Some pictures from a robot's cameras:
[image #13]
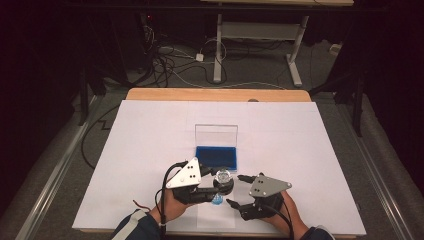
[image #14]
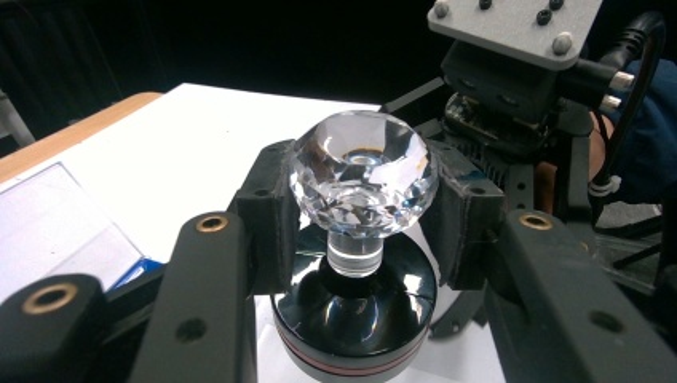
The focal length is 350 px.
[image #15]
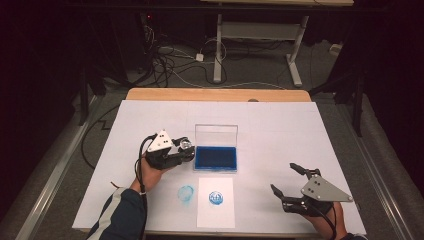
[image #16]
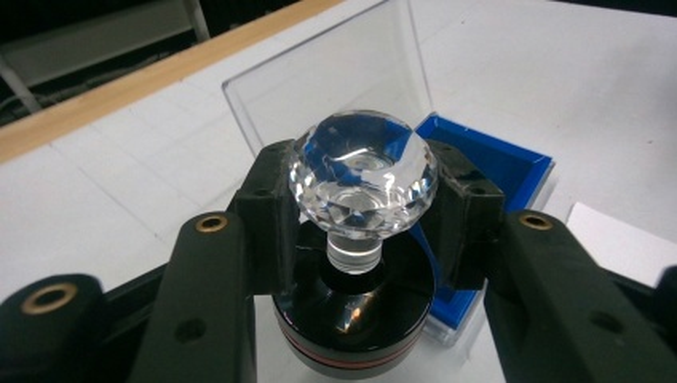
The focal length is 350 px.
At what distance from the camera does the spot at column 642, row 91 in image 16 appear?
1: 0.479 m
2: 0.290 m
2
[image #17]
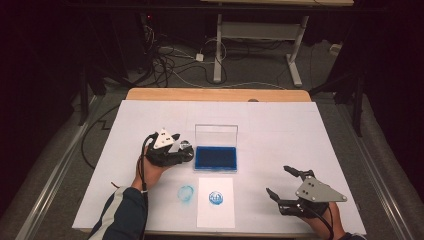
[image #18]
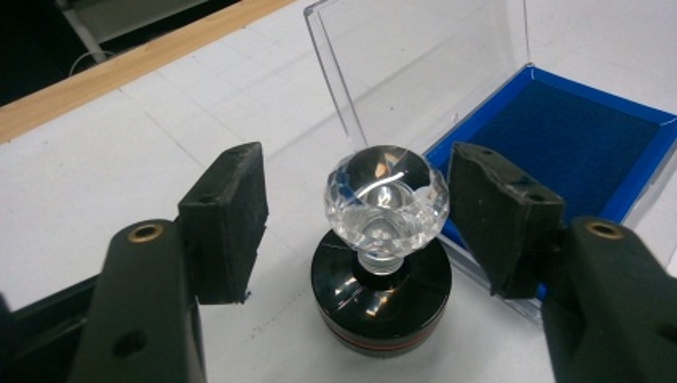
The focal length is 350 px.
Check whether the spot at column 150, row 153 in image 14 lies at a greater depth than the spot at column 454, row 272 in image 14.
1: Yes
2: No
1
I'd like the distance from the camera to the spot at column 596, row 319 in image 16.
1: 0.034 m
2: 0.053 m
2
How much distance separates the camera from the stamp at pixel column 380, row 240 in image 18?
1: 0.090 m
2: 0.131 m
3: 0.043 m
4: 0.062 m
1
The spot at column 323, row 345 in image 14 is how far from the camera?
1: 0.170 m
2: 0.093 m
2
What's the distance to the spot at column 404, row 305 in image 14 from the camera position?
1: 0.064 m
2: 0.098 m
2
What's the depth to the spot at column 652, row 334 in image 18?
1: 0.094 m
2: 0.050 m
2
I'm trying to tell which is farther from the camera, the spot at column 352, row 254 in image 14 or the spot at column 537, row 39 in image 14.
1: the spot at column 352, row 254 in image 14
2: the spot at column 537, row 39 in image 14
2
